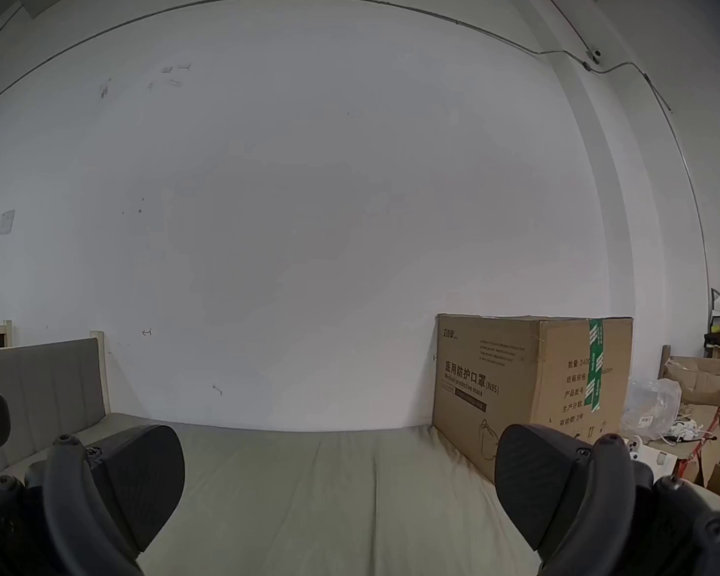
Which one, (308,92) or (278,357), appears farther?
(308,92)

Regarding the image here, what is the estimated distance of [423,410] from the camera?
3.791ft

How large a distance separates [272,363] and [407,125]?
1258 mm

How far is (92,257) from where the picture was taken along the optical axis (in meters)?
0.906

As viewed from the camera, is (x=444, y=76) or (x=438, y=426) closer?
(x=438, y=426)

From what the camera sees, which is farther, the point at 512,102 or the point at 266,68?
the point at 512,102

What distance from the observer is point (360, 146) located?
1.177 m

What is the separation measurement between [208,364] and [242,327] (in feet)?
0.701

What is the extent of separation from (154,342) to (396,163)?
1.329m

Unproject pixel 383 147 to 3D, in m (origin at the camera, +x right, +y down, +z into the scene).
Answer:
(0.115, -0.647, 1.196)

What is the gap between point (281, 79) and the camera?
3.715 feet

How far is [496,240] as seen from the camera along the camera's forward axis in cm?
127.1

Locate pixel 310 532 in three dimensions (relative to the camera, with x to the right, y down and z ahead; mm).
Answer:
(-98, 542, 457)

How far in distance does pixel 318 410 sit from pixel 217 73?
1.748 m

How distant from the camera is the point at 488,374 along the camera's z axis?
0.793 m

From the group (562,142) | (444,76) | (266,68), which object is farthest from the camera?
(562,142)

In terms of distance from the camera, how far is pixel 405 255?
118.1cm

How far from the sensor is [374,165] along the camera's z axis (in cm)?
118.3

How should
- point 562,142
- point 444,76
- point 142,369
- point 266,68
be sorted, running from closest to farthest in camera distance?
1. point 142,369
2. point 266,68
3. point 444,76
4. point 562,142

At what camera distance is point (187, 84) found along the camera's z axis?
3.417 ft

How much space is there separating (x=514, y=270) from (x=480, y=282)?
0.739ft

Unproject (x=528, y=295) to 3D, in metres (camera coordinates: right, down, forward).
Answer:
(0.875, 0.032, 1.292)

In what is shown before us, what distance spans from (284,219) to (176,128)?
76.3cm
